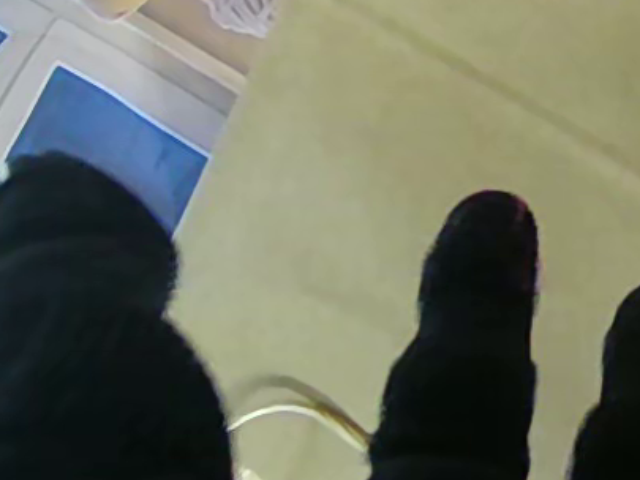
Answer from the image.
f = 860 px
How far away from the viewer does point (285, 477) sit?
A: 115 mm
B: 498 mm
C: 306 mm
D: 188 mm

C

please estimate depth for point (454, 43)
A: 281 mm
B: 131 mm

A

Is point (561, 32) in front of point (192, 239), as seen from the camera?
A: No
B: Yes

B

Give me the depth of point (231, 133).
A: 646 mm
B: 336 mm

B

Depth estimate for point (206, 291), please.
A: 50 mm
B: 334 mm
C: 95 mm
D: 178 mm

B

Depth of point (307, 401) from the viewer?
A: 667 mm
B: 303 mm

B

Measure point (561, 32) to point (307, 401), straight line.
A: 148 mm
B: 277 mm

A

